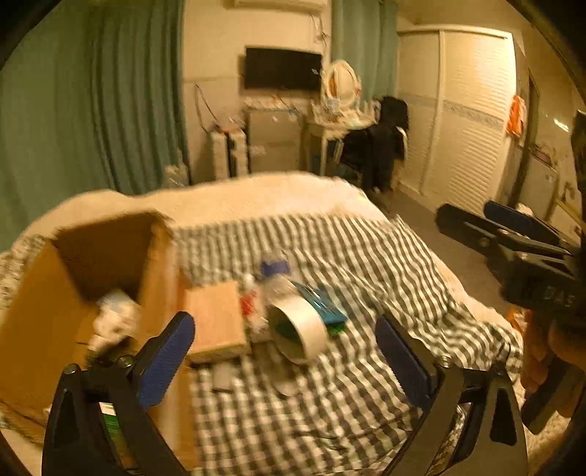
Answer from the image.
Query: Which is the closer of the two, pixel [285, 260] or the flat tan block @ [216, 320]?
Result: the flat tan block @ [216, 320]
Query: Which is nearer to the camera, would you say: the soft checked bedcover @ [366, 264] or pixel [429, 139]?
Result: the soft checked bedcover @ [366, 264]
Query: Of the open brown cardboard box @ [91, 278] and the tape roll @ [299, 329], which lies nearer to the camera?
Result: the tape roll
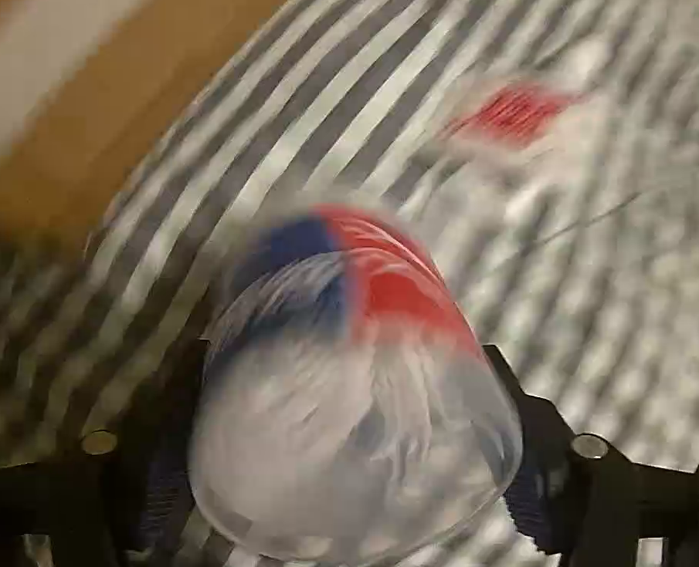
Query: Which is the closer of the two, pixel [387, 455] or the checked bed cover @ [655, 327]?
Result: pixel [387, 455]
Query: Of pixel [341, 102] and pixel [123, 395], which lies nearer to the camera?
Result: pixel [123, 395]
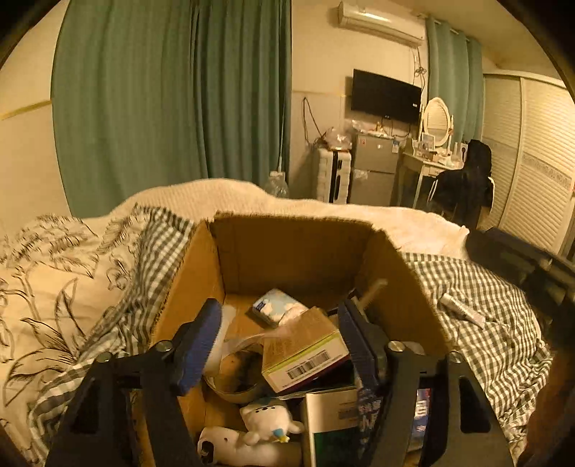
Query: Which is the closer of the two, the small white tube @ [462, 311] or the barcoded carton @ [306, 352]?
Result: the barcoded carton
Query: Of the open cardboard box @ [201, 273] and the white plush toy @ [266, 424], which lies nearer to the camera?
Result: the white plush toy
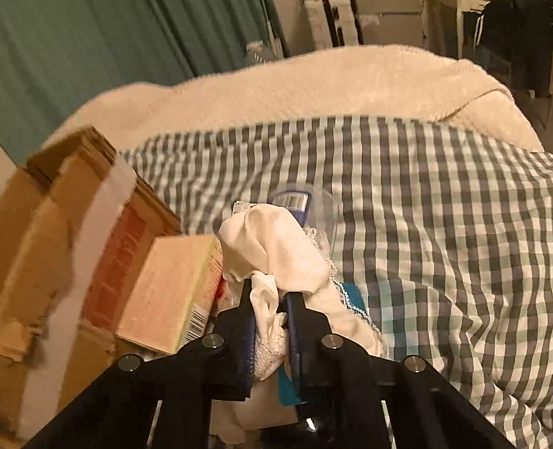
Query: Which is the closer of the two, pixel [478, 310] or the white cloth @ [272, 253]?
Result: the white cloth @ [272, 253]
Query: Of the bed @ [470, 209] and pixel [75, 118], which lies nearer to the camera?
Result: the bed @ [470, 209]
